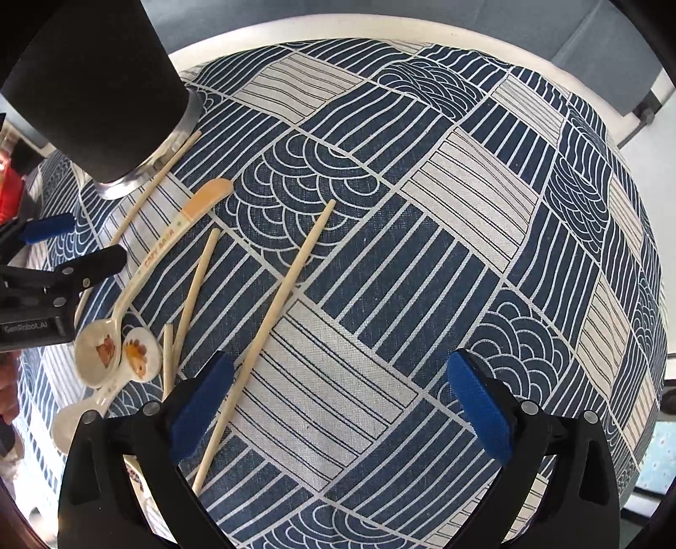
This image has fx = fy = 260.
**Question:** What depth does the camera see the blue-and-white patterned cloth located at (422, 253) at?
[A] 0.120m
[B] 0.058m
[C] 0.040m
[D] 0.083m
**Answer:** [A] 0.120m

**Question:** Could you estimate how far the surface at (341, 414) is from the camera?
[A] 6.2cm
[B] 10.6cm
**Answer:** [B] 10.6cm

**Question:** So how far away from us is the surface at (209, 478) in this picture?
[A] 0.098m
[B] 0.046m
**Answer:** [A] 0.098m

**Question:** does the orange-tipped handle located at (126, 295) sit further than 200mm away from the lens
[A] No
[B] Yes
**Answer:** [A] No

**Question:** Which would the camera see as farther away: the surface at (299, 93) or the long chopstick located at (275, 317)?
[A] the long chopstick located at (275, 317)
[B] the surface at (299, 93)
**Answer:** [B] the surface at (299, 93)

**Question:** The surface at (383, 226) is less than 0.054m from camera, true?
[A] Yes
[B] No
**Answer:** [B] No

